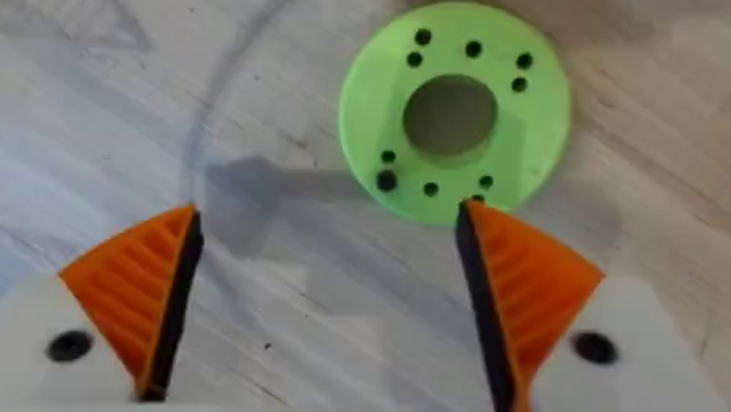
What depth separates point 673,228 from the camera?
0.254m

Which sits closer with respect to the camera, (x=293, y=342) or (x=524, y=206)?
(x=524, y=206)

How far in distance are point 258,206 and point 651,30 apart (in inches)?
6.90

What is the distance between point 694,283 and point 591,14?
0.126m

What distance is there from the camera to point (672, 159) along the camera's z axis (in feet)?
0.798

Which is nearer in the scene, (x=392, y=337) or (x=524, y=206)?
(x=524, y=206)

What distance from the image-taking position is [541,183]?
0.230 m

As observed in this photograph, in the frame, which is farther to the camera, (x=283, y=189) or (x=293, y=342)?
(x=293, y=342)

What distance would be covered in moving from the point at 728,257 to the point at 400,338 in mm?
146

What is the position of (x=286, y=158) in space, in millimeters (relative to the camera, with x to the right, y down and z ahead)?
(-35, -21, 254)

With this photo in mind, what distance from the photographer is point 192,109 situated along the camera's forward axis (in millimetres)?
249

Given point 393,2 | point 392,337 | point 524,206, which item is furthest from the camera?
point 392,337

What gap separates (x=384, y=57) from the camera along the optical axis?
0.216m

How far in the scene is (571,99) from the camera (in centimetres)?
23.7

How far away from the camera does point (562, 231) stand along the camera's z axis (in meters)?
0.258

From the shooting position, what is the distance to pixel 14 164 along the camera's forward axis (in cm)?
26.5

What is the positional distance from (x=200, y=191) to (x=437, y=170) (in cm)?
11.0

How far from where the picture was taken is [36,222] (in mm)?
276

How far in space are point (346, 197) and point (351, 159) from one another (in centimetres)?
3.2

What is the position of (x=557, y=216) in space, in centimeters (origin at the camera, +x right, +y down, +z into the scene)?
(8.2, 0.4, 25.5)

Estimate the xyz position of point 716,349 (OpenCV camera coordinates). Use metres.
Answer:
(0.157, 0.065, 0.274)

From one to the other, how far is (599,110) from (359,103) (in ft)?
0.318

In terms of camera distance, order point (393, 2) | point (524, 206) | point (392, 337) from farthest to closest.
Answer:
1. point (392, 337)
2. point (524, 206)
3. point (393, 2)
